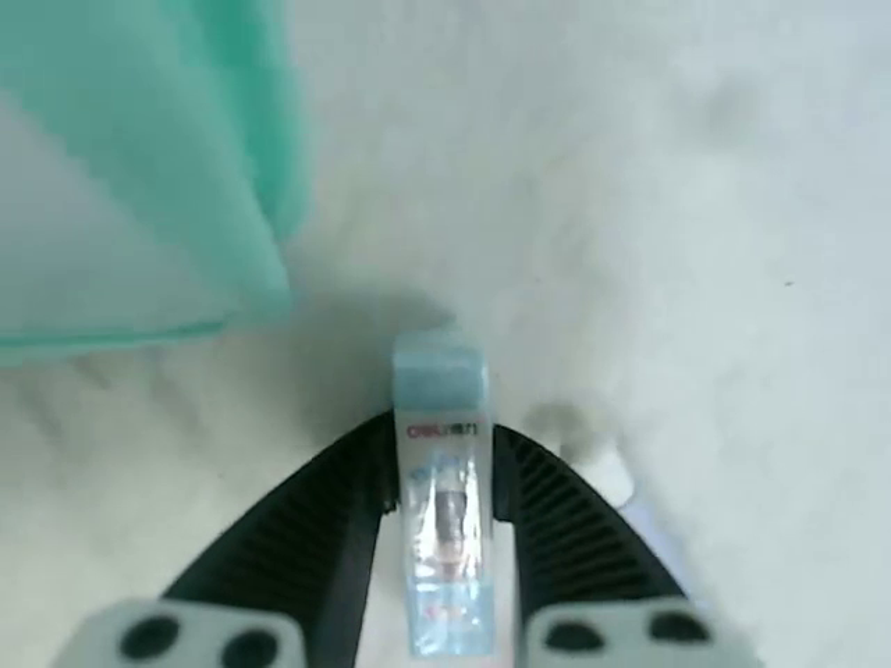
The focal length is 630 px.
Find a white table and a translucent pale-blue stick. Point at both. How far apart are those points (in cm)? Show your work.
White table: pixel (668, 209), depth ≈ 14.6 cm
Translucent pale-blue stick: pixel (446, 544), depth ≈ 12.8 cm
Difference across the image ≈ 8.8 cm
Depth difference = 14.6 - 12.8 = 1.8 cm
Total distance = √(difference across the image² + depth difference²) = √(8.8² + 1.8²) = 9.0 cm
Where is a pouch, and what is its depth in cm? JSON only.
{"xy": [141, 155], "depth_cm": 14.0}
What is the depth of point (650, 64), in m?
0.137
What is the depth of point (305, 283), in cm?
14.3
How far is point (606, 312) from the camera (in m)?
0.152
